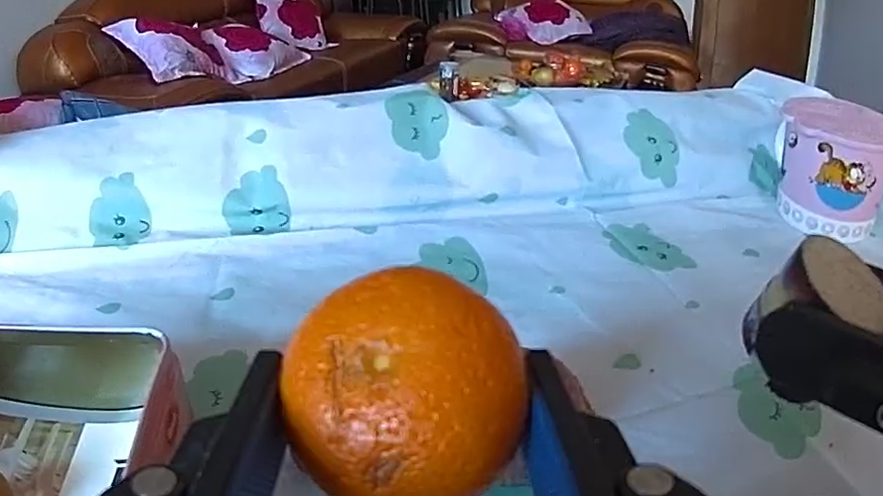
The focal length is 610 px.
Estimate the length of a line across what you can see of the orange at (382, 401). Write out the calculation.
Actual size ≈ 4.3 cm
Endpoints: (287, 436), (520, 351)
Size in the image = sqrt((520 - 287)^2 + (436 - 351)^2) = 248 px
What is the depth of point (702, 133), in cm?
43.8
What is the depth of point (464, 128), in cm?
41.3
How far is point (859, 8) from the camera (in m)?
2.707
